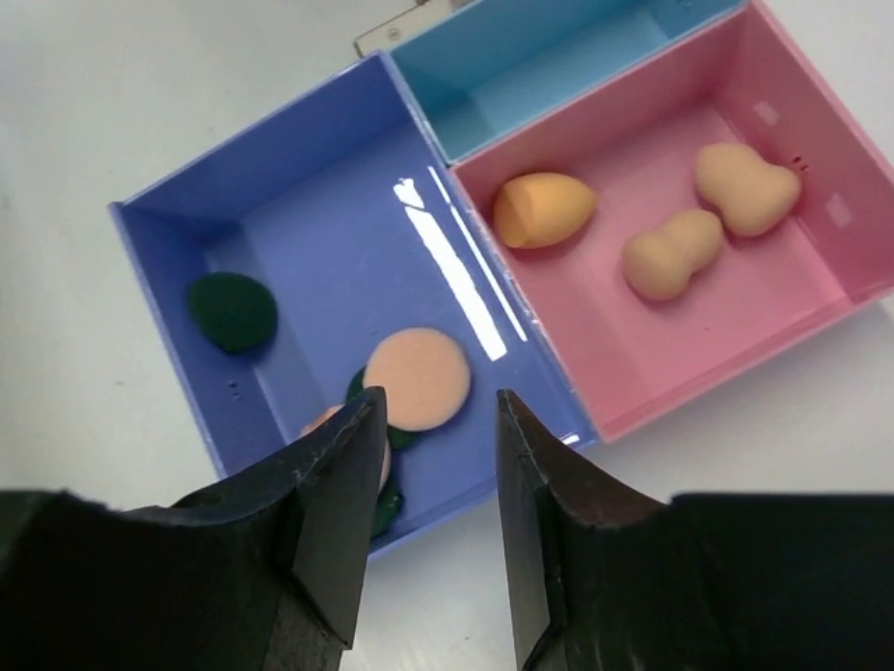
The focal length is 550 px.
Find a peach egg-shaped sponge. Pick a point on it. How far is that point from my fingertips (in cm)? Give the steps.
Where the fingertips would meet: at (437, 402), depth: about 14.9 cm
Peach egg-shaped sponge: at (541, 208), depth: about 28.9 cm
Ahead = object depth - fingertip depth = 28.9 - 14.9 = 14.0 cm
Right of the fingertips: about 4.9 cm
Down from the fingertips: about -8.3 cm
Distance = sqrt(ahead^2 + right^2 + down^2) = sqrt(14.0^2 + 4.9^2 + (-8.3)^2) = 17.0 cm
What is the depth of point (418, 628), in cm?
30.6
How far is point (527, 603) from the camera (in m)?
0.079
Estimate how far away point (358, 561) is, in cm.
11.3
